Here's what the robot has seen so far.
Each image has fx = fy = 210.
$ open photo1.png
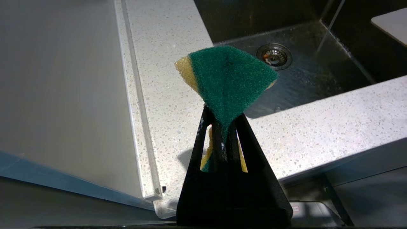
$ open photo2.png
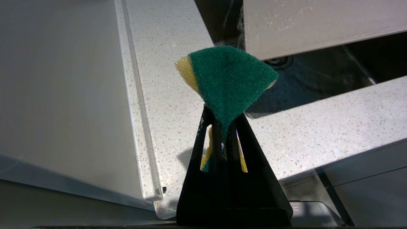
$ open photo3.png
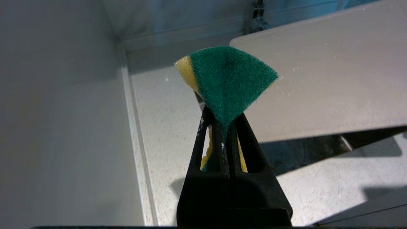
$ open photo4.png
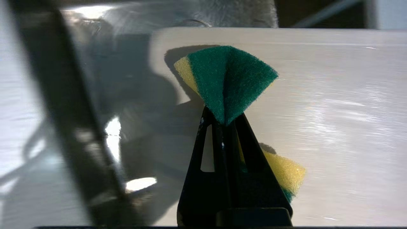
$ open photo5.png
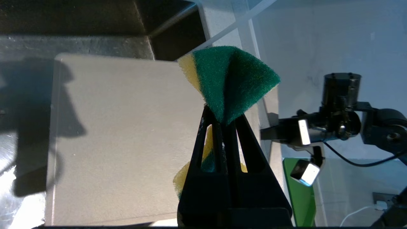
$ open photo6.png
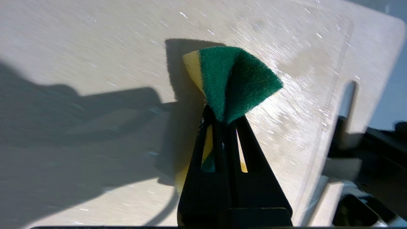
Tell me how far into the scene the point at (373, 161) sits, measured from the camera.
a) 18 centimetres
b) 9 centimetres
a
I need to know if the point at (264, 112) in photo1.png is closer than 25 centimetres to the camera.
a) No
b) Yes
a
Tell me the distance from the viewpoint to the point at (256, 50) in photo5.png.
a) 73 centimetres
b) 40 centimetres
a
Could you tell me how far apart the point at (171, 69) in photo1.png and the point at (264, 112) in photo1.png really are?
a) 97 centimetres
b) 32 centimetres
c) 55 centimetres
b
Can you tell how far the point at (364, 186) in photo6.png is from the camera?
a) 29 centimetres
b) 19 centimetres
b
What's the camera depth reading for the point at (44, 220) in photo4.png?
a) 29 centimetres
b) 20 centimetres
b
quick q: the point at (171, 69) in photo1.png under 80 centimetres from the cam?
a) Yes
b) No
a
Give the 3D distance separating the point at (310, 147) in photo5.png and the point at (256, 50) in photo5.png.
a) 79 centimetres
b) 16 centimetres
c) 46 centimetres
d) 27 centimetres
c
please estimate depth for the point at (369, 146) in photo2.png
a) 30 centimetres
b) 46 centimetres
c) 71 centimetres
a
